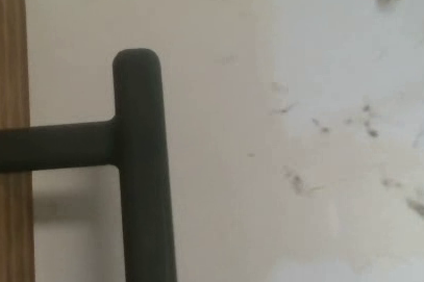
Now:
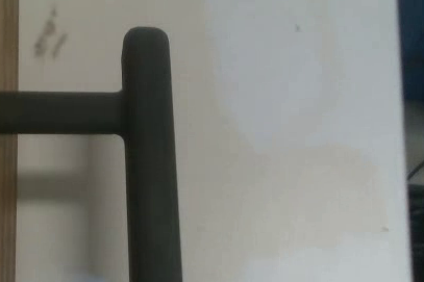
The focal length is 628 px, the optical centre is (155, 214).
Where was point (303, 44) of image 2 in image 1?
out of view
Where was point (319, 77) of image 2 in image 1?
out of view
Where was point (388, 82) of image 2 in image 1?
out of view
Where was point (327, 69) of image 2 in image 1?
out of view
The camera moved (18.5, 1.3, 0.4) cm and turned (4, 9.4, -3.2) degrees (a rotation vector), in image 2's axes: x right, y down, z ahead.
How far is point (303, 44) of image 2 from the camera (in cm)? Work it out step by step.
Match in image 1: out of view, so can't triangulate
Depth by eye ~ 29.1 cm
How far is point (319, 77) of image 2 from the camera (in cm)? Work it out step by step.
Match in image 1: out of view, so can't triangulate
Depth by eye ~ 28.7 cm
